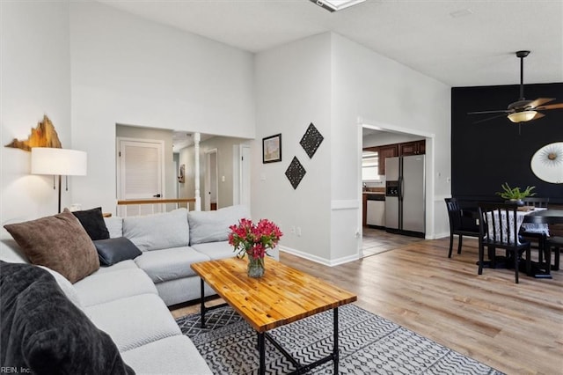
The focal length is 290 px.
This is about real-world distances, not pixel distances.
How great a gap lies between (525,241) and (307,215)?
2.72 m

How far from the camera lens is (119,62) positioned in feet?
13.2

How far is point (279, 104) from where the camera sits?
477 cm

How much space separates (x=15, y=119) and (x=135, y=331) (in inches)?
81.9

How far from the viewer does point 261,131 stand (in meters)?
5.20

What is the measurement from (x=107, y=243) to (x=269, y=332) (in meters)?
1.54

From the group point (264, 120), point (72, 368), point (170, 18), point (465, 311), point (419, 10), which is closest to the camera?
point (72, 368)

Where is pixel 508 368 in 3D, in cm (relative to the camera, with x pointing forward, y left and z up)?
(176, -140, -112)

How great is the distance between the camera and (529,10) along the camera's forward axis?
3.29 metres

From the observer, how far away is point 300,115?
4.41m

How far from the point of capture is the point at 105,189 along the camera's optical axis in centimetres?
393

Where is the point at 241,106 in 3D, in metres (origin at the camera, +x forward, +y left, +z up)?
(5.18, 0.73, 1.46)

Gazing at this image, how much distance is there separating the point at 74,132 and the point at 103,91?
2.20ft

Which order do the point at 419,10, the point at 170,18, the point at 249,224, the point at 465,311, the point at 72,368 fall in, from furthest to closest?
the point at 170,18 > the point at 419,10 > the point at 465,311 > the point at 249,224 > the point at 72,368

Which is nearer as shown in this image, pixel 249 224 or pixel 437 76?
pixel 249 224

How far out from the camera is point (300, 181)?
443cm

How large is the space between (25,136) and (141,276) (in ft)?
5.35

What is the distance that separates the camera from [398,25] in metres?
3.77

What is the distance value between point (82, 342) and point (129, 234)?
251cm

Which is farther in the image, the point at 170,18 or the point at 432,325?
the point at 170,18

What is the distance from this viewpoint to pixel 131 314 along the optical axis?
1509mm

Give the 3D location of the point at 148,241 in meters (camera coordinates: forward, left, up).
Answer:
(2.85, 1.33, -0.54)

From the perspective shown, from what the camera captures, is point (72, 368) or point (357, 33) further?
point (357, 33)
